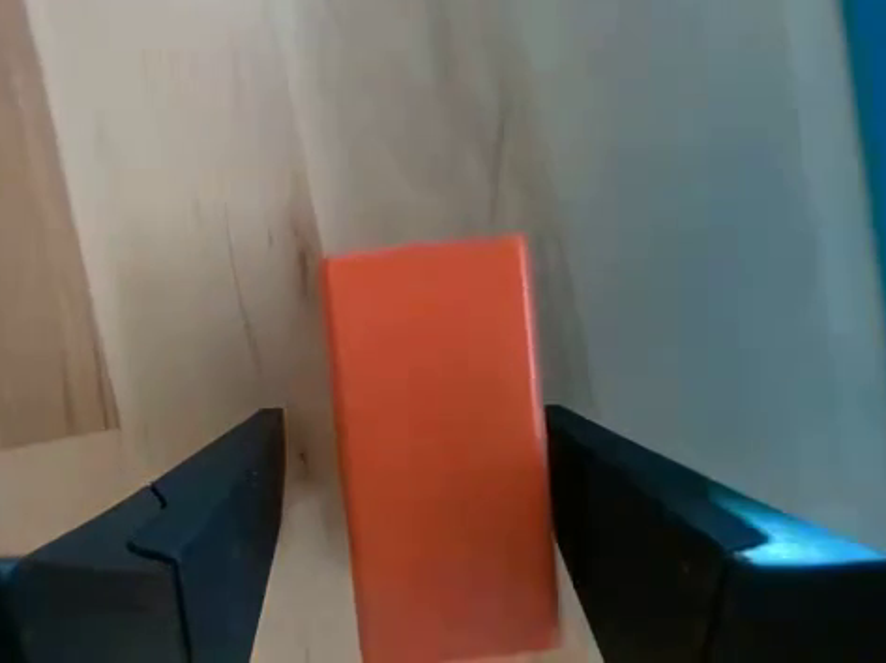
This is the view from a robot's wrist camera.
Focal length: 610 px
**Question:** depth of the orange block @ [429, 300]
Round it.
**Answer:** Close to 0.08 m.

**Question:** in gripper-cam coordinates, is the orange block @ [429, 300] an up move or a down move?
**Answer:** Go up.

